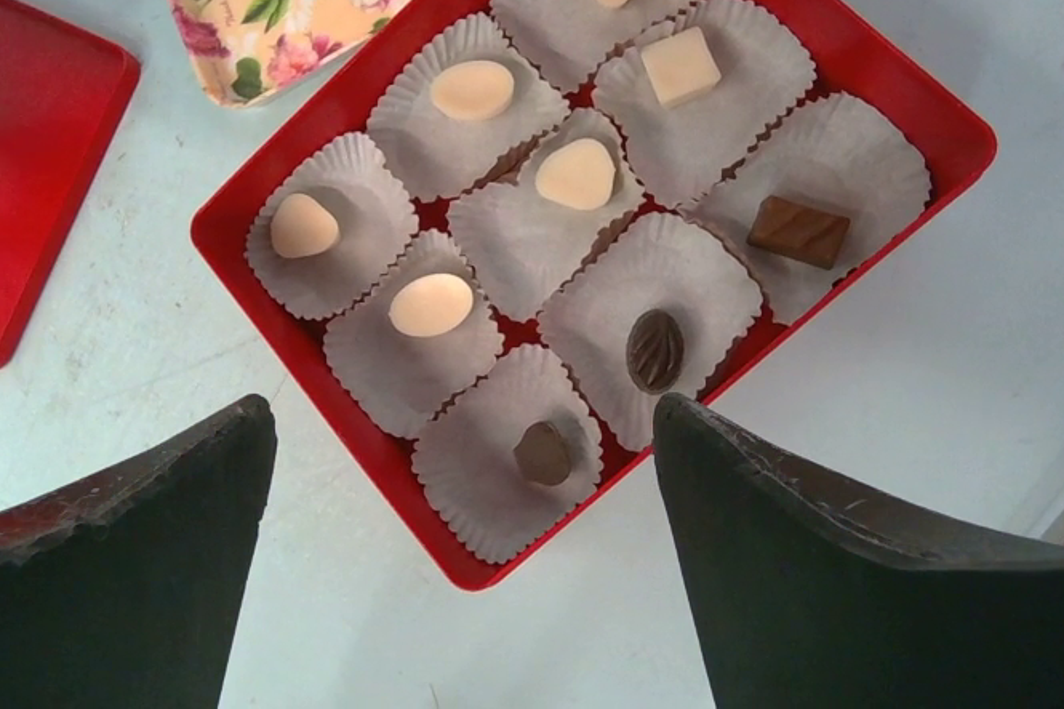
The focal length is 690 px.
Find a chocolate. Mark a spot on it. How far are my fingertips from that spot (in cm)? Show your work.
Where the fingertips would meet: at (460, 409), depth ≈ 14.9 cm
Chocolate: at (799, 232), depth ≈ 28.0 cm
Ahead = object depth - fingertip depth = 28.0 - 14.9 = 13.1 cm
Right of the fingertips ≈ 13.8 cm
Down from the fingertips ≈ -5.6 cm
Distance = sqrt(ahead^2 + right^2 + down^2) = sqrt(13.1^2 + 13.8^2 + (-5.6)^2) = 19.8 cm
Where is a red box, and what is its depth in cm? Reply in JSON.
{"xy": [864, 68], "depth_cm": 25.8}
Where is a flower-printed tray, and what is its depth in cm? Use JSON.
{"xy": [276, 0], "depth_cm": 36.5}
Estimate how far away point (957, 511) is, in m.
0.274
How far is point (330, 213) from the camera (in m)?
0.329
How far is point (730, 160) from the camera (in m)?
0.287
